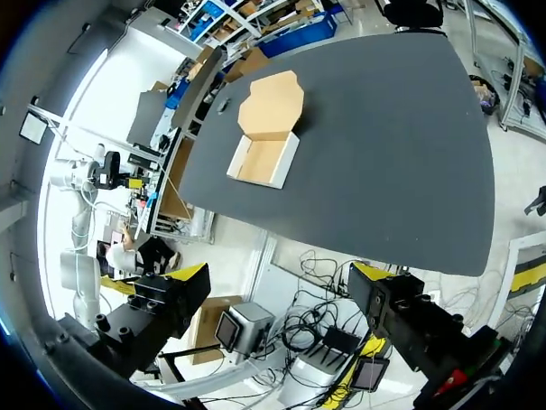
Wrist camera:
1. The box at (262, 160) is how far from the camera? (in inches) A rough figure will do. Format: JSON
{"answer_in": 21}
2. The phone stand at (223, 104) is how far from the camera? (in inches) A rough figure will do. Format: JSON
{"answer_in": 33}
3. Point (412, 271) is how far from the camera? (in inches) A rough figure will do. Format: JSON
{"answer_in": 29}
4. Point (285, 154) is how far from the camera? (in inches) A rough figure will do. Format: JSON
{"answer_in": 18}
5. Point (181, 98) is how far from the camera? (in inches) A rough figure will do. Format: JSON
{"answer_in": 66}
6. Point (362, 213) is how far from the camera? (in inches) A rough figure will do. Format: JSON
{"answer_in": 13}
